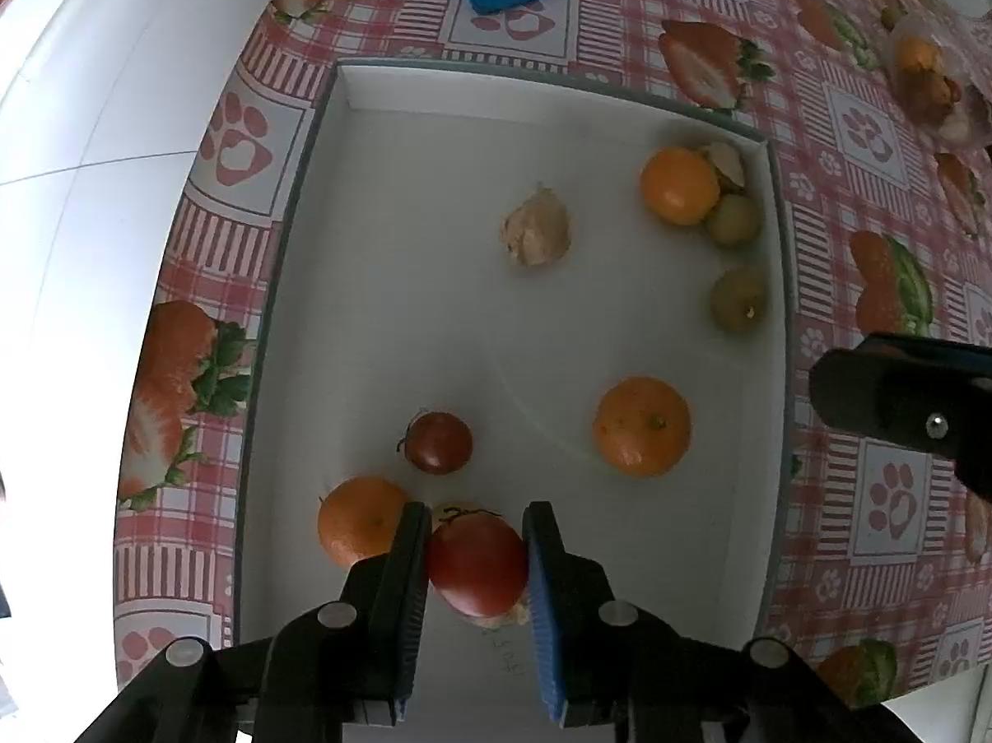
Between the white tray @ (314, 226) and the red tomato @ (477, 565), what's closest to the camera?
the red tomato
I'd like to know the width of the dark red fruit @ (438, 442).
around 2.6 cm
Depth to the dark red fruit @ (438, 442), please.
around 18.0 cm
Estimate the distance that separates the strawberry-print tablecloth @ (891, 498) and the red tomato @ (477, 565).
around 25.3 cm
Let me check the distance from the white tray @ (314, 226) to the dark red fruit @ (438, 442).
around 10.5 cm
